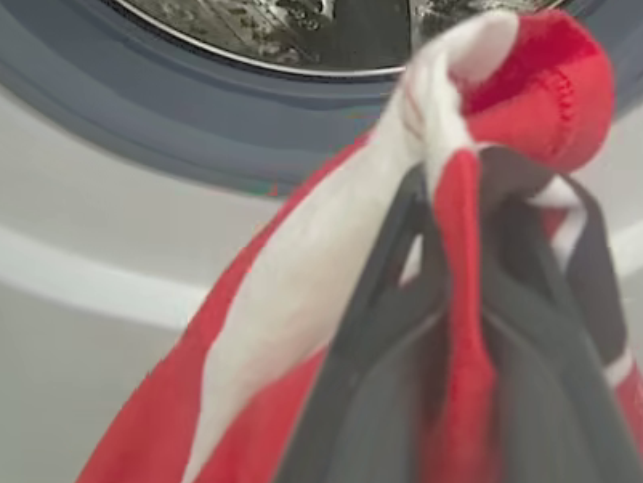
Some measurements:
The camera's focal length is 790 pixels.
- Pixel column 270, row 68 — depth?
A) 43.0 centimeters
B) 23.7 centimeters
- A) 43.0 centimeters
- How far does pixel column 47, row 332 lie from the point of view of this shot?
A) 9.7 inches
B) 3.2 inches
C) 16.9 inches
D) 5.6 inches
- C) 16.9 inches
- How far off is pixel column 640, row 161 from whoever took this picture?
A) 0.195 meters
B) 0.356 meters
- B) 0.356 meters
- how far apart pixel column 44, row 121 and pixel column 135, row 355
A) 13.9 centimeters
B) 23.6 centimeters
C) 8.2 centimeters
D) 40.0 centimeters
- A) 13.9 centimeters
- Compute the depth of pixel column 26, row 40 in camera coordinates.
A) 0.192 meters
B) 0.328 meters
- B) 0.328 meters
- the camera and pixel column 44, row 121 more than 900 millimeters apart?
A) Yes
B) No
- B) No
